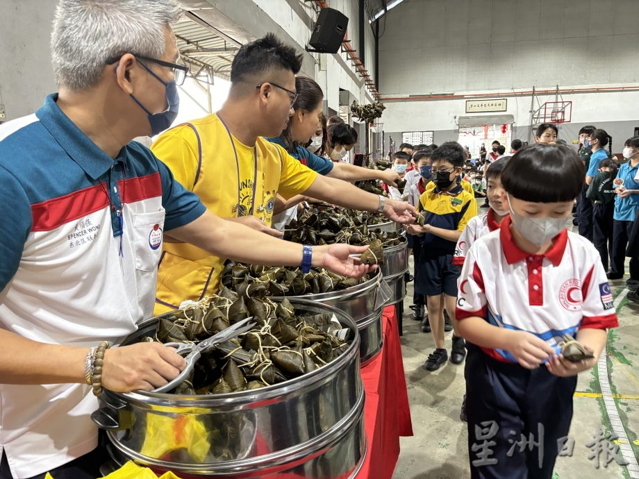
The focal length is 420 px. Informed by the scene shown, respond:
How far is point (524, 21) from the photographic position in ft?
54.5

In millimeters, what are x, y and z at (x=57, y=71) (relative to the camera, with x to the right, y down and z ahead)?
(-526, -337, 853)

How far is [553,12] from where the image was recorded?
16375mm

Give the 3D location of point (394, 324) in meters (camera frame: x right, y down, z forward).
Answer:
(0.38, 0.43, 2.14)

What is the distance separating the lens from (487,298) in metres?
1.37

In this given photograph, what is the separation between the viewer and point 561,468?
7.41ft

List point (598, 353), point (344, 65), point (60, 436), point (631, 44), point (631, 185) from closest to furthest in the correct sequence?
point (60, 436), point (598, 353), point (631, 185), point (344, 65), point (631, 44)

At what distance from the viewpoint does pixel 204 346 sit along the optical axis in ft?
2.90

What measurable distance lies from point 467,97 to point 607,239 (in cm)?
1310

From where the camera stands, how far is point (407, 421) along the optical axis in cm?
221

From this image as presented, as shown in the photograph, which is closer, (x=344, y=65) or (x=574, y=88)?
(x=344, y=65)

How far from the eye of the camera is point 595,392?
2.96 meters

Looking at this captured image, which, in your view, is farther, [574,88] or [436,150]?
[574,88]

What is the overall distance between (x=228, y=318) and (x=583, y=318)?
107 centimetres

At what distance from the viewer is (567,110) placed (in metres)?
16.7

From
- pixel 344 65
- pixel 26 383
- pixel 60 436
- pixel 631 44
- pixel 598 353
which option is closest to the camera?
pixel 26 383

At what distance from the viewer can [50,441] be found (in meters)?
0.86

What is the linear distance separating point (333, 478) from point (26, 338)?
63cm

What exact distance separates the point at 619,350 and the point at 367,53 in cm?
1429

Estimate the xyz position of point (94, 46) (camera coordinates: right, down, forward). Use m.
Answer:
(-0.43, -0.37, 0.82)

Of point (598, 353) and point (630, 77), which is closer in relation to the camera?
point (598, 353)

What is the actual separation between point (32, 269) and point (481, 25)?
19.7 m

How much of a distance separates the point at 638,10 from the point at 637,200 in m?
15.4
